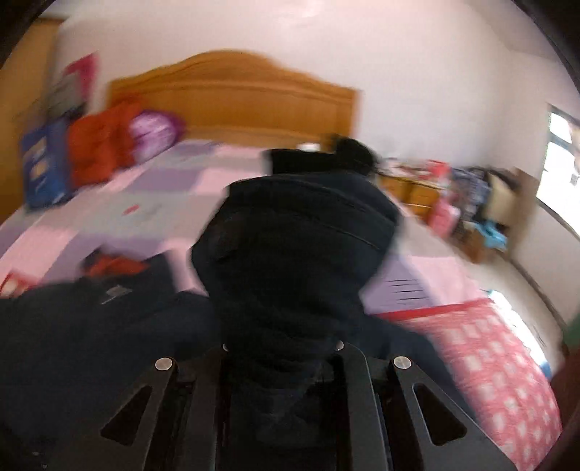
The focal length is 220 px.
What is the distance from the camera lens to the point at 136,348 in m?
0.23

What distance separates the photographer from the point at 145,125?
0.91 m

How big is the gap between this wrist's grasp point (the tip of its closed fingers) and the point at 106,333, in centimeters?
29.1

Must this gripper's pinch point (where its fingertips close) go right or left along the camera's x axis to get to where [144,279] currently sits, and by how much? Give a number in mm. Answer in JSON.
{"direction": "left", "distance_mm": 234}

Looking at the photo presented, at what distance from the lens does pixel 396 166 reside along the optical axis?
165.8 cm

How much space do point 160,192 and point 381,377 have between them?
2.726ft

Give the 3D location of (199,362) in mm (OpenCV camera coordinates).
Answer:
(-30, 42, 68)

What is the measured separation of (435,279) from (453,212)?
69.48 inches

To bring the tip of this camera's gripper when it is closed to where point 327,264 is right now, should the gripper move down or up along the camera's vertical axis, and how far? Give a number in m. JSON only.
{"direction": "up", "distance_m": 0.031}

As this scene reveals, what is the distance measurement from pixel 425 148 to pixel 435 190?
1.407 ft

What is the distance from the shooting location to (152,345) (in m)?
0.24

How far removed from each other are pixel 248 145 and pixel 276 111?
0.33 meters

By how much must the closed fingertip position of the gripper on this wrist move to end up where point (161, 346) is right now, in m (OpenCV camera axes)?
(-0.162, 0.095, 0.110)

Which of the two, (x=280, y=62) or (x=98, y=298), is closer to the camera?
(x=98, y=298)

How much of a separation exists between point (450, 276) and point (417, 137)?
170.4 cm

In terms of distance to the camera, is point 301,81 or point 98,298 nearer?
point 98,298

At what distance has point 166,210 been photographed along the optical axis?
1.981 feet

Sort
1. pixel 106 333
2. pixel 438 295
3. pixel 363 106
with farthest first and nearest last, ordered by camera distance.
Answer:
pixel 363 106 > pixel 438 295 > pixel 106 333

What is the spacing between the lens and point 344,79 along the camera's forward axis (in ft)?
4.29

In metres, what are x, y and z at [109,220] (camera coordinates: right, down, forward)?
(-0.527, -0.082, 0.517)

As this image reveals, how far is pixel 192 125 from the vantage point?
135.4 centimetres

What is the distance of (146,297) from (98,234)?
1.166ft

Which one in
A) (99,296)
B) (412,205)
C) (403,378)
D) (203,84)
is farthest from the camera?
(412,205)

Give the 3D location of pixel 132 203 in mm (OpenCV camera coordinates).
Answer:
(-510, -149, 614)

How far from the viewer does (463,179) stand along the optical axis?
1.66 meters

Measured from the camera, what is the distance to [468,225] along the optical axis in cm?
172.9

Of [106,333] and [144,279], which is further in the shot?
[144,279]
